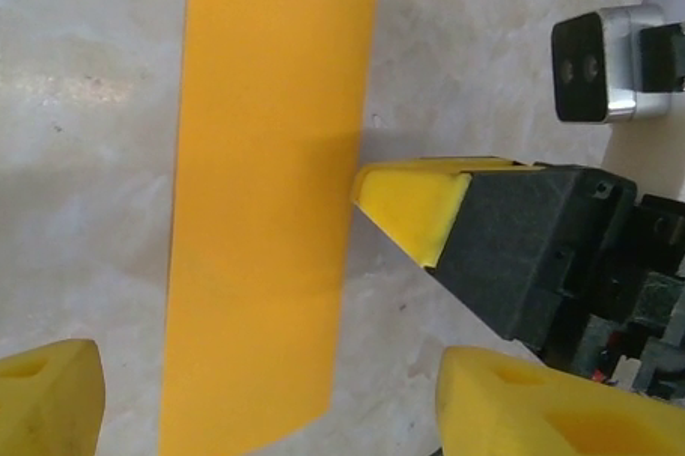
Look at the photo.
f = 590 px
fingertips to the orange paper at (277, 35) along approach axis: 15.6 centimetres.
